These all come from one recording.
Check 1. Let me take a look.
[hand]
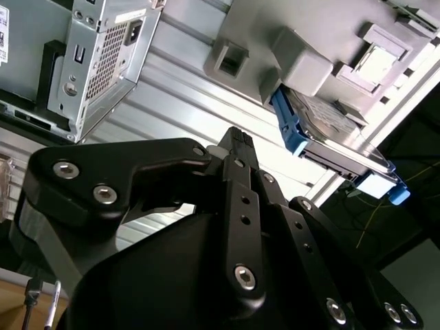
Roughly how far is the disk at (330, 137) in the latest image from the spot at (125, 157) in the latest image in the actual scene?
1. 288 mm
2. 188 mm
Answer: 2
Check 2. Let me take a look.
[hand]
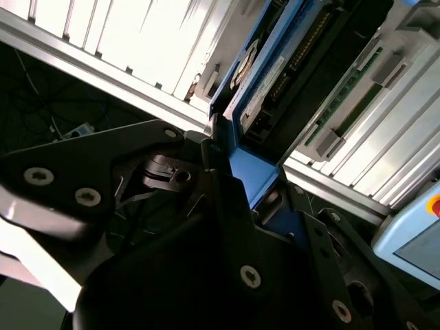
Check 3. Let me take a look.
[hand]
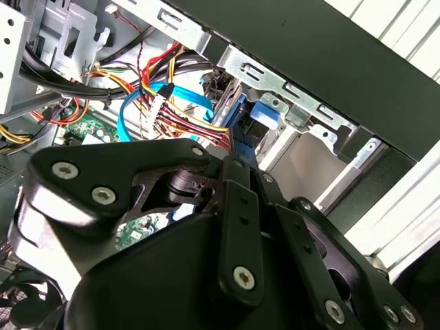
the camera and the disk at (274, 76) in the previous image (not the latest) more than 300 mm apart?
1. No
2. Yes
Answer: 1
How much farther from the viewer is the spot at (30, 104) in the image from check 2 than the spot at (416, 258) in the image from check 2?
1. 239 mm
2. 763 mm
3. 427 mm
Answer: 2
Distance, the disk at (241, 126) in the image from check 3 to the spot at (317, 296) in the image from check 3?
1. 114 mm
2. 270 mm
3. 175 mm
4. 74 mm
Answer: 1
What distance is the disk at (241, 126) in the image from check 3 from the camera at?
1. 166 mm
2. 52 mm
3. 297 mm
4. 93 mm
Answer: 1
